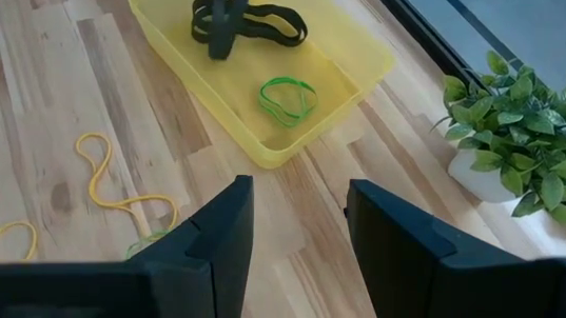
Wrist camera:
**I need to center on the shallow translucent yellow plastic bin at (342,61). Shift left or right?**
right

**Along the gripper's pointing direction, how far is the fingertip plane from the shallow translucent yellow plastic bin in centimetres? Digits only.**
33.5

